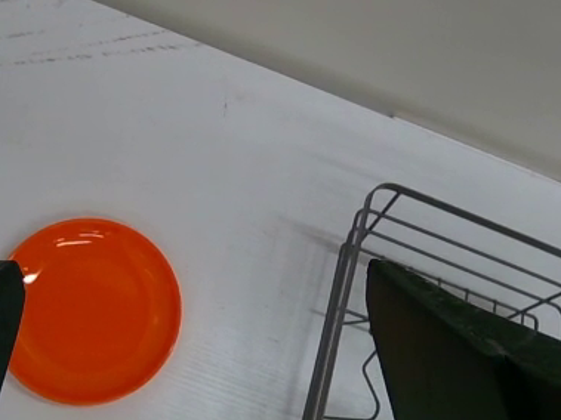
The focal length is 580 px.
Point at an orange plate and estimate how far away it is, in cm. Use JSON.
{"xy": [101, 318], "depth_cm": 47.9}
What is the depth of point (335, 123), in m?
0.607
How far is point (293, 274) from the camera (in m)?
0.536
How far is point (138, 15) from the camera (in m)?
0.608
